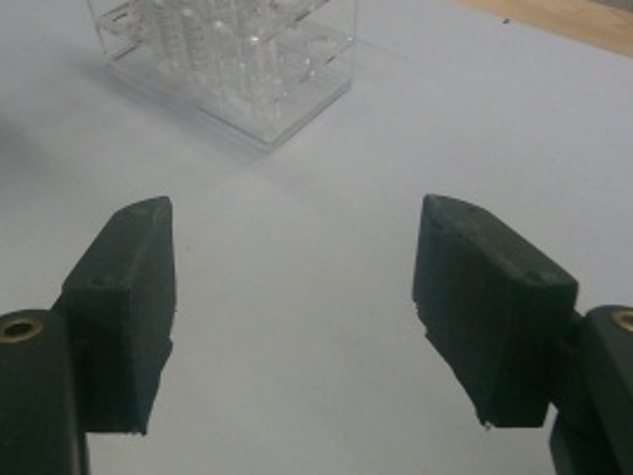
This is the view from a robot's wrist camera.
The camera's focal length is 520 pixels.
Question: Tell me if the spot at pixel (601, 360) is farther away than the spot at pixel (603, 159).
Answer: Nope.

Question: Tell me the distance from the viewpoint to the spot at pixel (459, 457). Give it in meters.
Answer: 0.193

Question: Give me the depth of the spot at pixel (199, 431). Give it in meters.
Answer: 0.194

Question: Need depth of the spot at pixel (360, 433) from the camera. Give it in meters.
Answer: 0.197

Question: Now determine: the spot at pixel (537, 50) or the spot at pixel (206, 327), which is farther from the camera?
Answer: spot at pixel (537, 50)

